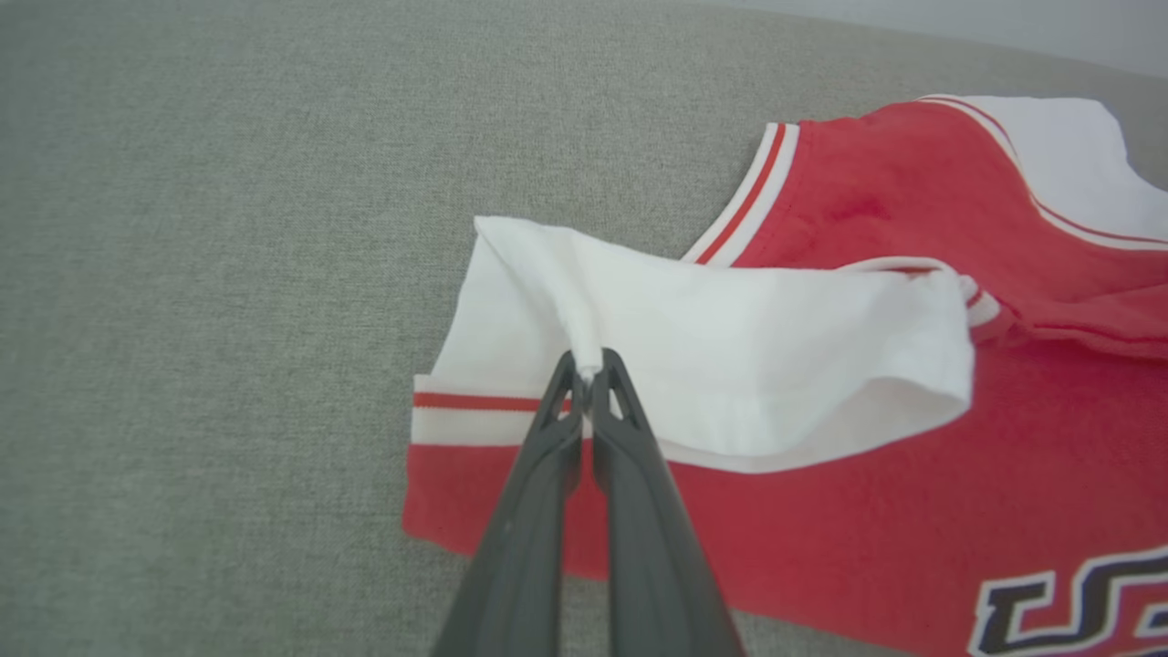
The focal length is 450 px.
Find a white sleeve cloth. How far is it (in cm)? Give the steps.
Location: (800, 366)
Edge pixels: (685, 461), (708, 267)
Size in pixels = sqrt((708 - 685)**2 + (461 - 267)**2) = 195 px
Physical size ~ 5.2 cm
Depth = focal length * physical size / size in pixels = 450 * 5.2 / 195 = 12.0 cm
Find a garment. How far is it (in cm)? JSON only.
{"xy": [967, 541], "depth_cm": 10.8}
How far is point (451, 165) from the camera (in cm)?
16.4
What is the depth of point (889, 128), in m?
0.171
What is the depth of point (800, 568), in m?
0.109
